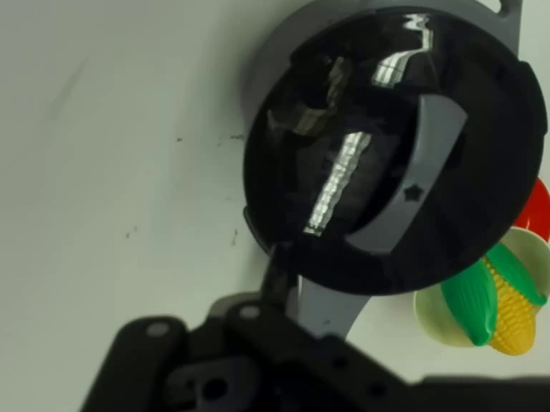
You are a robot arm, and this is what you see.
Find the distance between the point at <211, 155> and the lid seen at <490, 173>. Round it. Between the point at <211, 155> and the lid seen at <490, 173>, the distance is 5in.
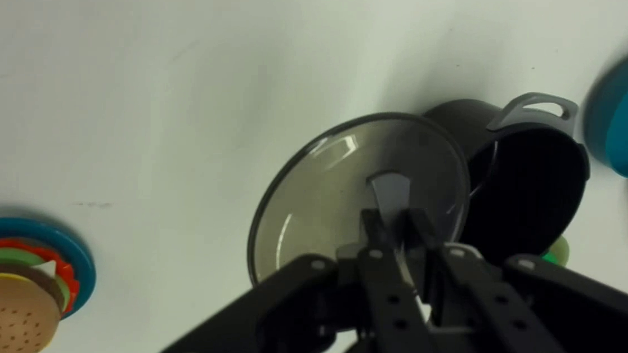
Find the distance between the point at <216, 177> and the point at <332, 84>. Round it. Between the point at <216, 177> and the point at <332, 84>, the distance is 4in.
